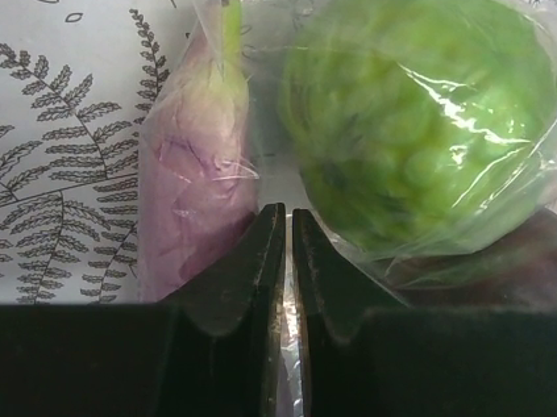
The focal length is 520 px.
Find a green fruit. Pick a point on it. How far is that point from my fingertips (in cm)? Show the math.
Where the fingertips would meet: pixel (287, 218), depth ≈ 14.9 cm
Green fruit: pixel (424, 91), depth ≈ 11.3 cm
Forward = object depth − fingertip depth = 11.3 − 14.9 = -3.6 cm
Right of the fingertips ≈ 3.0 cm
Down from the fingertips ≈ -3.2 cm
Distance = √(forward² + right² + down²) = √((-3.6)² + 3.0² + (-3.2)²) = 5.7 cm
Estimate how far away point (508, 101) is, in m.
0.115
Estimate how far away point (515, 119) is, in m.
0.116
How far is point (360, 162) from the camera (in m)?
0.123
